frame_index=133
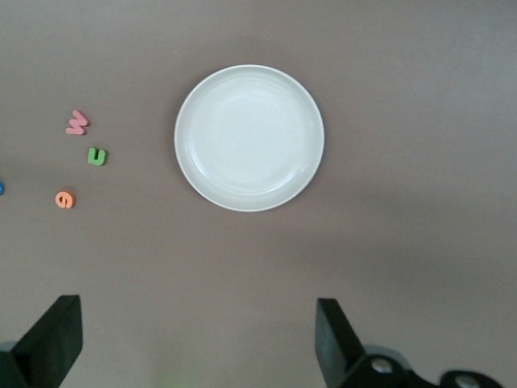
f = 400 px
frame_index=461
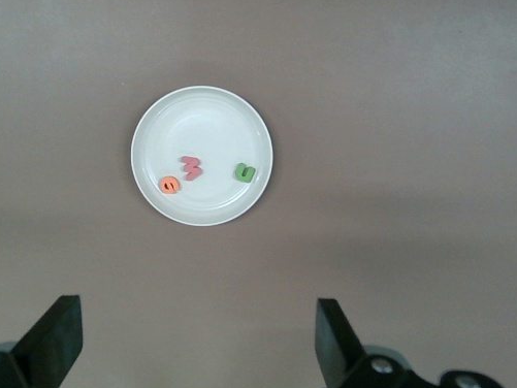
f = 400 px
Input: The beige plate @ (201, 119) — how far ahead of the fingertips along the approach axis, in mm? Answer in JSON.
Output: {"result_mm": 417}
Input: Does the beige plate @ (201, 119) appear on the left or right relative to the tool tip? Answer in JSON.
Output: {"result": "left"}
